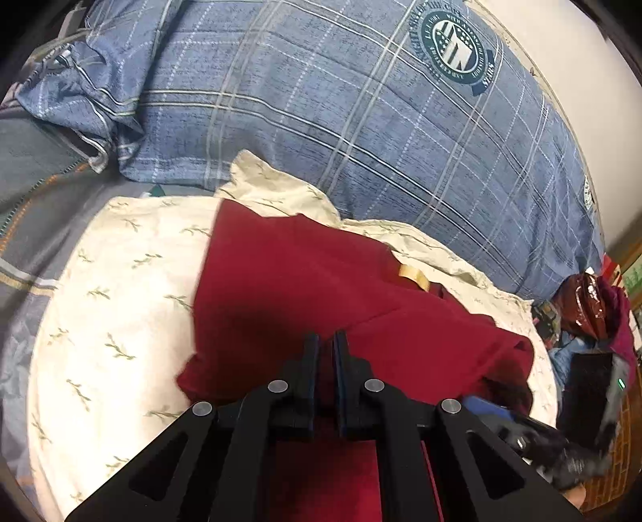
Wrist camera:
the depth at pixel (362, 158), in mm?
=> Pixel (362, 158) sits about 270 mm away.
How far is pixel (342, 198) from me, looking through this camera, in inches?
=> 11.9 in or so.
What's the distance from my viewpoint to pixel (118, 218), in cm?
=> 17.6 cm or so.
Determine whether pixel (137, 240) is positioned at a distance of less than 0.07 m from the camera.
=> No
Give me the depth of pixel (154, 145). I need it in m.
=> I'd say 0.218 m.
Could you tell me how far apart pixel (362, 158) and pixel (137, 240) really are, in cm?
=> That's roughly 25.3 cm.
